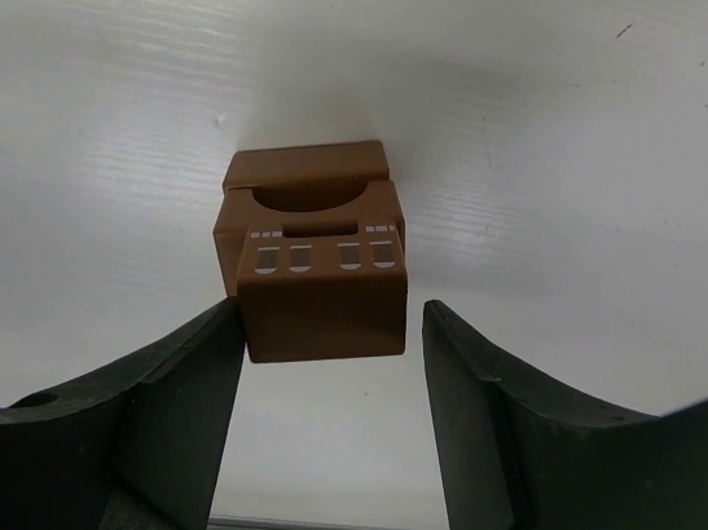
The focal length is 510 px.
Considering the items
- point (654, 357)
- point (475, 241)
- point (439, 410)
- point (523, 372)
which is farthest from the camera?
point (654, 357)

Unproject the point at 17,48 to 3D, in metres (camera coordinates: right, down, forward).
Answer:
(-0.120, -0.077, 0.176)

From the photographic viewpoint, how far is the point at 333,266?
0.444 ft

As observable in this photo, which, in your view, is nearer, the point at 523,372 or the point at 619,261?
the point at 523,372

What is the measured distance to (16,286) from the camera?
0.768 ft

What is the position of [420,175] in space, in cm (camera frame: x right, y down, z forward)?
(2.8, -3.8, 21.1)

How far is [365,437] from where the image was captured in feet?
1.012

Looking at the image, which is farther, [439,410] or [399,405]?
[399,405]

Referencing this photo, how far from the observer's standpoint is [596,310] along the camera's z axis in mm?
259

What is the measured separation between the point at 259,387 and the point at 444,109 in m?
0.176

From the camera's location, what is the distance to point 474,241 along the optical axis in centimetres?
23.1

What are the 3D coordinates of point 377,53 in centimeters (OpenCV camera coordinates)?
(0.9, -7.7, 18.2)

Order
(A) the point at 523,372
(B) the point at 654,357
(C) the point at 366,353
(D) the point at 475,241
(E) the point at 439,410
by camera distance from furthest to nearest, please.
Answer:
(B) the point at 654,357 → (D) the point at 475,241 → (C) the point at 366,353 → (E) the point at 439,410 → (A) the point at 523,372

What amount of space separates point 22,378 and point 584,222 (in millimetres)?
293

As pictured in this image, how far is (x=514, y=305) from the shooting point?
0.254m

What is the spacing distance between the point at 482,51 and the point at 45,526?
0.607 feet

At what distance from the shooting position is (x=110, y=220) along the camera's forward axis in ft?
0.712

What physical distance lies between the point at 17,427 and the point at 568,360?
27.4 cm

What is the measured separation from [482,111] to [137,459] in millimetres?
170

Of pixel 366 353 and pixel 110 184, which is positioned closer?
pixel 366 353

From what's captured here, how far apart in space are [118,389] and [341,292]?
0.065 metres

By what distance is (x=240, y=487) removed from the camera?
33.2 cm

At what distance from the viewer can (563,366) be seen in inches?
11.04
